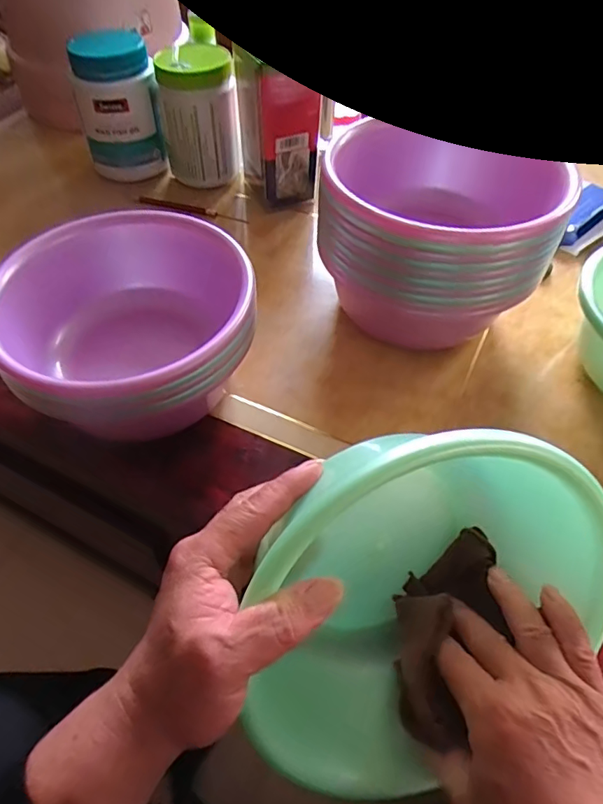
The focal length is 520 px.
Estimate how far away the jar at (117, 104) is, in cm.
73.7
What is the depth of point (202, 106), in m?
0.678
